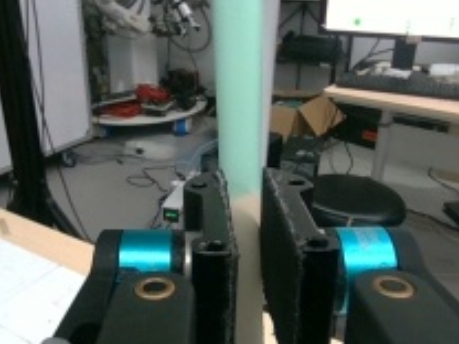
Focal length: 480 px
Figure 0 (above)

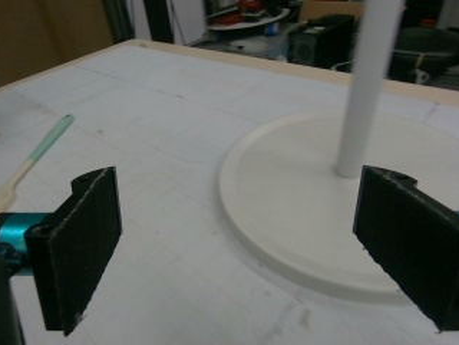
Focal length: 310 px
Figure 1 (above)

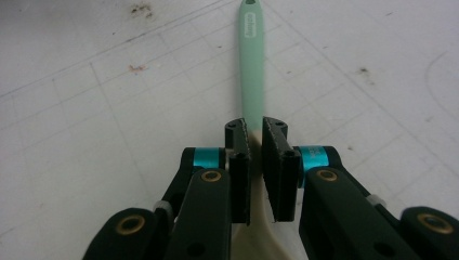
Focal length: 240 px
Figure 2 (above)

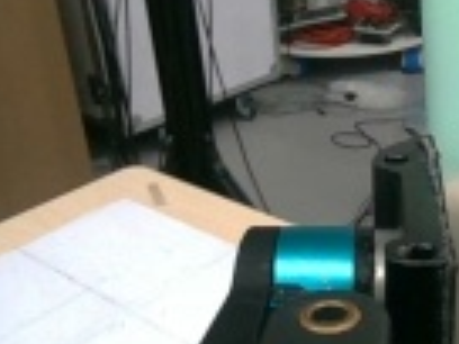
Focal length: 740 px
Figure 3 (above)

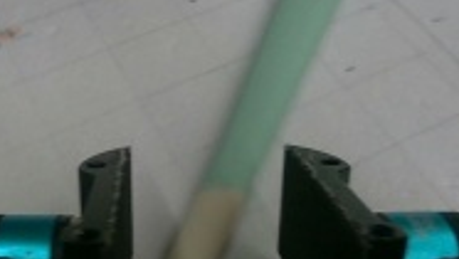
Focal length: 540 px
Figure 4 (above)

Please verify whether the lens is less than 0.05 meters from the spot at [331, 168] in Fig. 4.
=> no
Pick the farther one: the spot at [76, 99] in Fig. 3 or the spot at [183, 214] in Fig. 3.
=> Farther: the spot at [76, 99] in Fig. 3
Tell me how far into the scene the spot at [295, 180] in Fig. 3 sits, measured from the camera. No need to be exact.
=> 2.3 meters from the camera.
